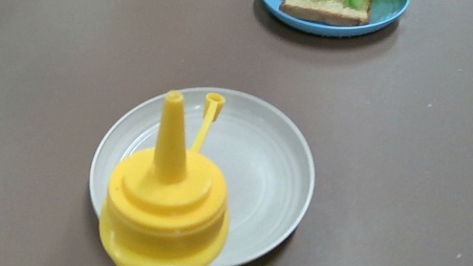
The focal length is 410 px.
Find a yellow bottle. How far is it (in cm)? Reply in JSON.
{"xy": [165, 214], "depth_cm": 12.0}
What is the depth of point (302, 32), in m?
0.526
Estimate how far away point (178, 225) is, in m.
0.118
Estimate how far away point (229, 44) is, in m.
0.520
